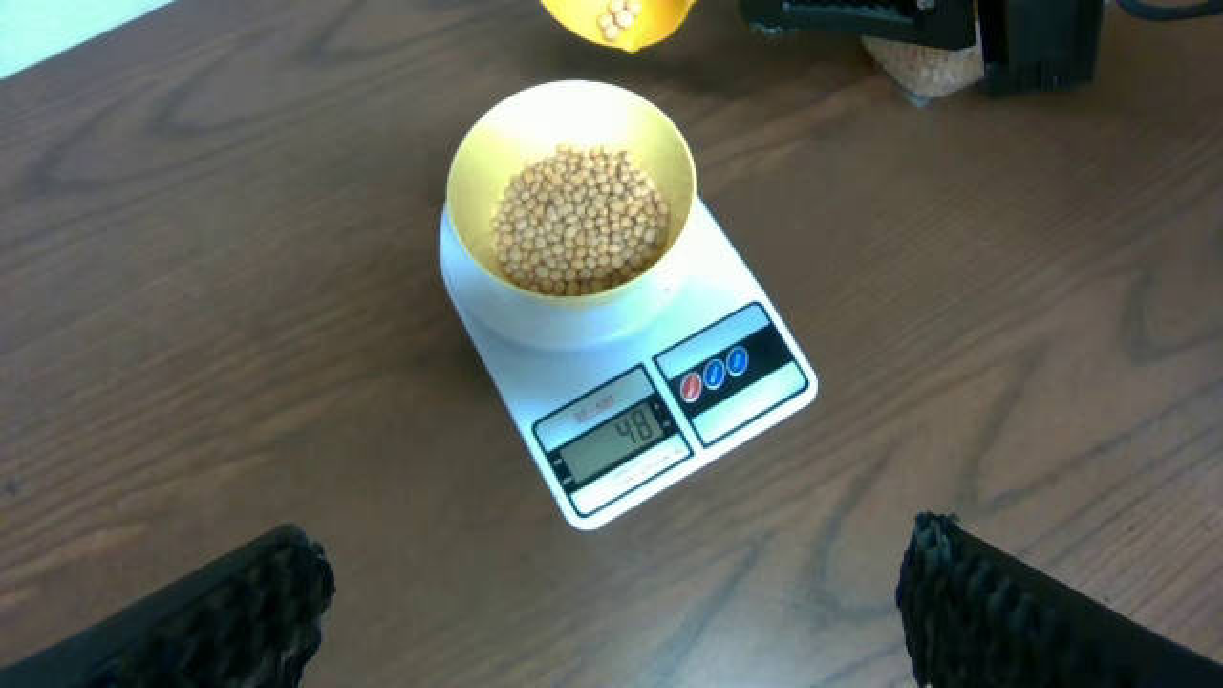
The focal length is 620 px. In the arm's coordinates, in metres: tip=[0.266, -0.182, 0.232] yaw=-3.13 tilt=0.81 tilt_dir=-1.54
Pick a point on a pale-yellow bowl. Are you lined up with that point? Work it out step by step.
Pale-yellow bowl: pixel (583, 113)
Going straight down, the gripper lands at: (622, 568)
Gap right in the picture ≈ -0.021 m
Gap up in the picture ≈ 0.225 m
Picture right, in the arm's axes = (cos(yaw), sin(yaw)) = (cos(-3.13), sin(-3.13)) = (-1.000, -0.012)
Picture up, in the arm's axes = (-sin(yaw), cos(yaw)) = (0.012, -1.000)
Move = gap right * picture right + gap up * picture up = -0.021 * (-1.000, -0.012) + 0.225 * (0.012, -1.000) = (0.024, -0.225) m
Target = tip + move = (0.266, -0.182) + (0.024, -0.225) = (0.290, -0.407) m
Distance to move = sqrt(0.024^2 + (-0.225)^2) = 0.226 m
Lined up (within 0.02 m)? 0.226 >= 0.02, so no
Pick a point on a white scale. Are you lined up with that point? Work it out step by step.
White scale: pixel (635, 408)
Going straight down, the gripper lands at: (622, 568)
Gap right in the picture ≈ 0.006 m
Gap up in the picture ≈ 0.080 m
Picture right, in the arm's axes = (cos(yaw), sin(yaw)) = (cos(-3.13), sin(-3.13)) = (-1.000, -0.012)
Picture up, in the arm's axes = (-sin(yaw), cos(yaw)) = (0.012, -1.000)
Move = gap right * picture right + gap up * picture up = 0.006 * (-1.000, -0.012) + 0.080 * (0.012, -1.000) = (-0.005, -0.080) m
Target = tip + move = (0.266, -0.182) + (-0.005, -0.080) = (0.261, -0.262) m
Distance to move = sqrt((-0.005)^2 + (-0.080)^2) = 0.080 m
Lined up (within 0.02 m)? 0.080 >= 0.02, so no
